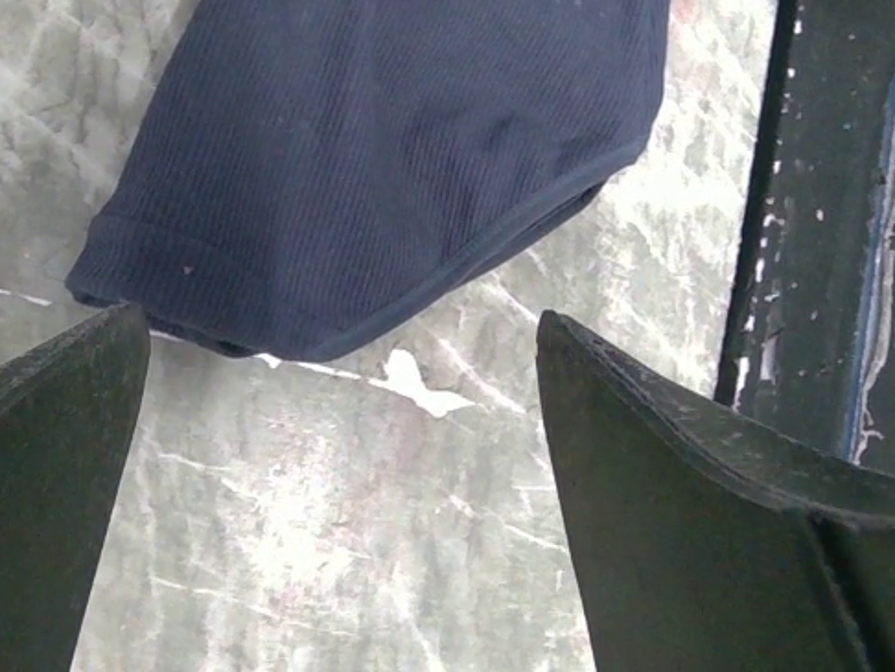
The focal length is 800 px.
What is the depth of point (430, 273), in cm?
24.7
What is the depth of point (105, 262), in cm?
20.8
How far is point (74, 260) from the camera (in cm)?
21.3
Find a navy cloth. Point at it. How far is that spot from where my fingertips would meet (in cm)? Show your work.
Where the fingertips would meet: at (339, 328), depth: about 14.9 cm
Navy cloth: at (409, 96), depth: about 24.1 cm
Forward = object depth - fingertip depth = 24.1 - 14.9 = 9.2 cm
Right of the fingertips: about 1.8 cm
Down from the fingertips: about -5.9 cm
Distance = sqrt(forward^2 + right^2 + down^2) = sqrt(9.2^2 + 1.8^2 + (-5.9)^2) = 11.1 cm
